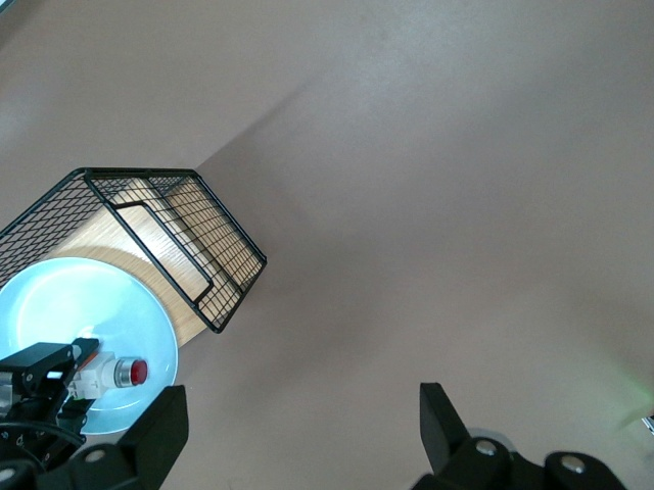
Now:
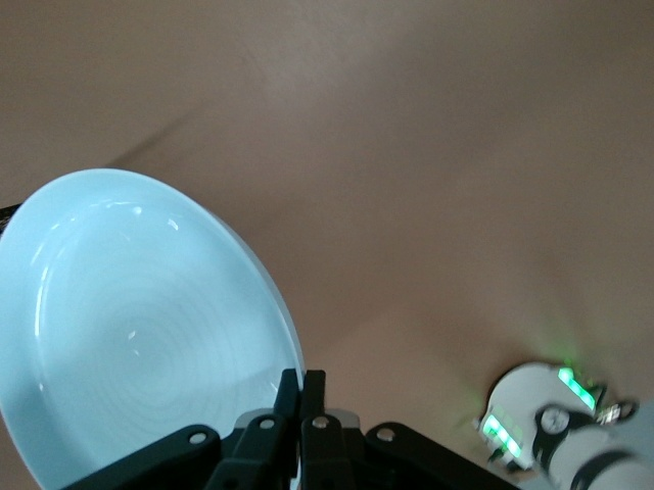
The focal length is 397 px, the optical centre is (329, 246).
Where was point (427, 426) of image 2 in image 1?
[582, 424]
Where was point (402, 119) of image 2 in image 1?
[534, 62]
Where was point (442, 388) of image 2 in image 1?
[599, 376]
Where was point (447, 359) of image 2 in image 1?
[602, 341]
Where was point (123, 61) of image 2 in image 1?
[248, 34]
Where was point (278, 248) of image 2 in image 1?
[404, 215]
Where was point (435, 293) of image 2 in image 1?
[584, 260]
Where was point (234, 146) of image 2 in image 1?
[356, 108]
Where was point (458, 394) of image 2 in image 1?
[619, 385]
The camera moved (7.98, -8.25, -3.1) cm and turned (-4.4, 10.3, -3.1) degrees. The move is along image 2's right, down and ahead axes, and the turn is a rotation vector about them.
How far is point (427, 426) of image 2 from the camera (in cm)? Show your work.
Same point in image 1: (582, 424)
Lens distortion: small
With the camera's turn undone = (582, 424) rotated by (4.4, -10.3, 3.1) degrees = (478, 385)
Disparity in x = 478 - 427 = 51 px
Pixels from centre = 478 - 329 = 149 px
Depth = (focal length * move right - pixels from centre * move ahead) / disparity = (397 * 7.98 - 149 * (-3.1)) / 51 = (3168.06 - (-461.9)) / 51 = 3629.96 / 51 = 71.2 cm
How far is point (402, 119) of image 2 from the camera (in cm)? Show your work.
Same point in image 1: (534, 62)
Lens distortion: small
With the camera's turn undone = (534, 62) rotated by (4.4, -10.3, 3.1) degrees = (466, 48)
Disparity in y = 48 - 119 = -71 px
Pixels from centre = 48 - 246 = -198 px
Depth = (focal length * move down - pixels from centre * move ahead) / disparity = (397 * (-8.25) - (-198) * (-3.1)) / (-71) = (-3275.25 - 613.8) / (-71) = -3889.05 / (-71) = 54.8 cm
